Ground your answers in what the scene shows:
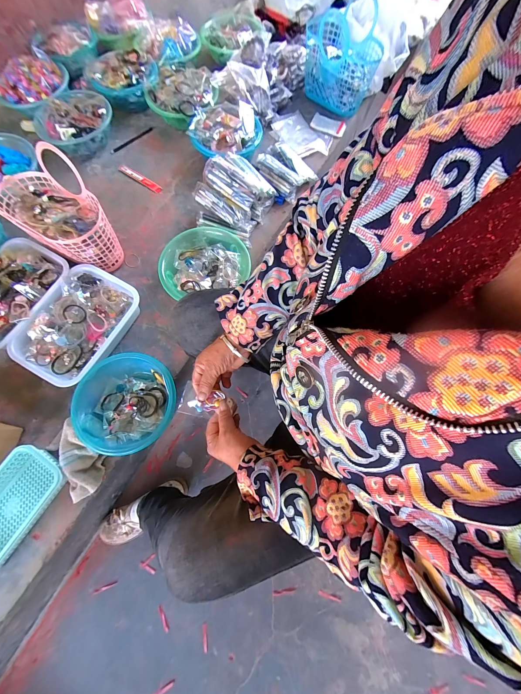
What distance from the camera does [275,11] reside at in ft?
3.77

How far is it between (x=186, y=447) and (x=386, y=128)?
0.82 metres

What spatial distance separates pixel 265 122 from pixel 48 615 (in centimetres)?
162.4

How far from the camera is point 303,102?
3.281 ft

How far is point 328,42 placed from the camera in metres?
0.91

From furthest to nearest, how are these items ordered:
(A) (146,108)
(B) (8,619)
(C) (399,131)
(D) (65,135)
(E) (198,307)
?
(A) (146,108)
(D) (65,135)
(B) (8,619)
(E) (198,307)
(C) (399,131)

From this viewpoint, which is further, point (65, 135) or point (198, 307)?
point (65, 135)

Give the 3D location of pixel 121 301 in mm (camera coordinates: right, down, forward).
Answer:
(-352, -113, 665)

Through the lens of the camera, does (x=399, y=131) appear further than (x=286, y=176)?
No

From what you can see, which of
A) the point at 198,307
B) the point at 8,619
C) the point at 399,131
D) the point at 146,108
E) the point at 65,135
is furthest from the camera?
the point at 146,108

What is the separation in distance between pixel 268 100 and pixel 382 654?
171.1 cm

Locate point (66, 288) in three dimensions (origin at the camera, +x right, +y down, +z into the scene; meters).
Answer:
(-0.497, -0.146, 0.677)

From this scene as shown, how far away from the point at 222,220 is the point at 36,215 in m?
0.46

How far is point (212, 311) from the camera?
1.502ft

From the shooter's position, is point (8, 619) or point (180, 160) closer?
point (8, 619)

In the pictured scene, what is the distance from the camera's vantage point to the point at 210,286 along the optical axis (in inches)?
27.24

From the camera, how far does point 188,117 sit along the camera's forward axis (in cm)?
89.1

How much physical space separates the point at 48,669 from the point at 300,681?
2.047 feet

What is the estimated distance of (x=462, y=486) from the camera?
0.14 m

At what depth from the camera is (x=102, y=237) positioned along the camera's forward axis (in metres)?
0.66

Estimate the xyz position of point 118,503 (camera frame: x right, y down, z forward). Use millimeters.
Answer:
(-394, 440, 703)

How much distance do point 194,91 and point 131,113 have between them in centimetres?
27.5

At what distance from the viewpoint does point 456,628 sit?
0.523 ft
